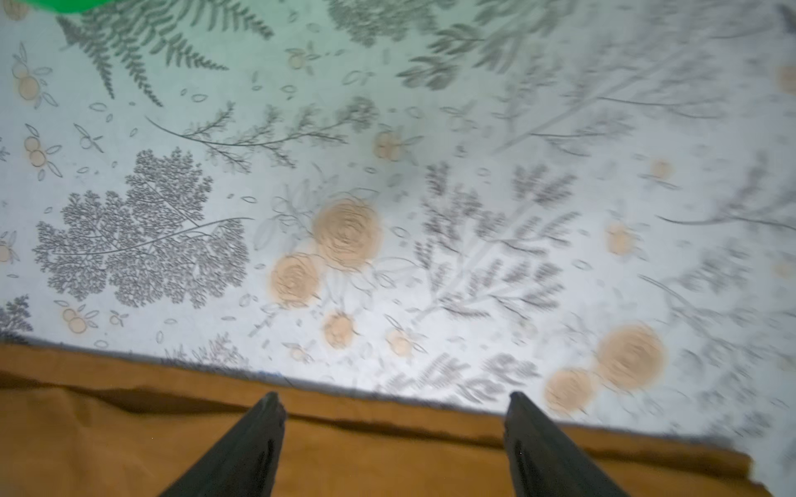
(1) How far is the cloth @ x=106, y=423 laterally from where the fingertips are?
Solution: left: 7 inches
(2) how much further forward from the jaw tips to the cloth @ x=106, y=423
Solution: approx. 2 inches
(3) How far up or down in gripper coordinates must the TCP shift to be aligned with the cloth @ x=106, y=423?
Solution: down: 3 inches
